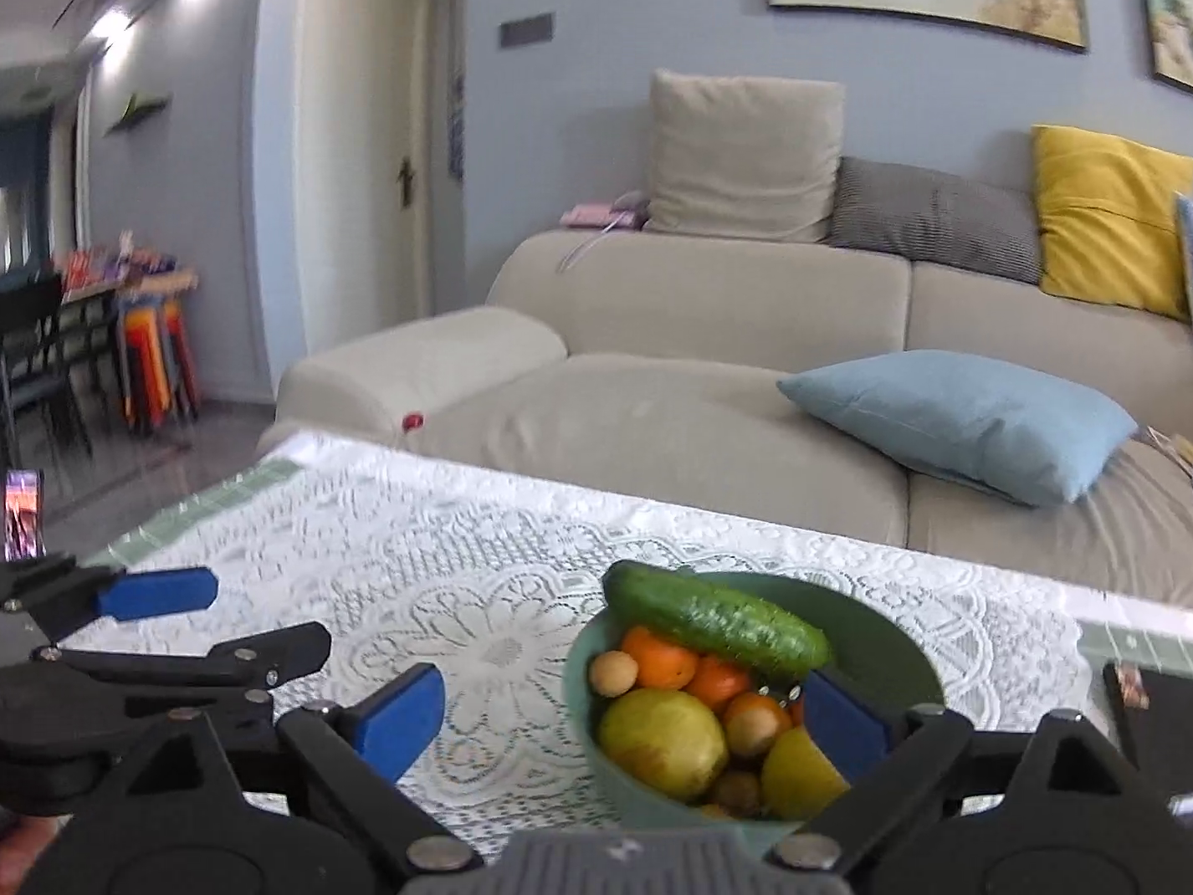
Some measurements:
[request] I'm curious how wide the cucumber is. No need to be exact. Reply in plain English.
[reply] I'd put it at 37 mm.
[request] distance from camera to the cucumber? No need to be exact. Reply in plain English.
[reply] Around 326 mm.
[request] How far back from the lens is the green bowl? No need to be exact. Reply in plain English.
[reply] Depth: 341 mm.
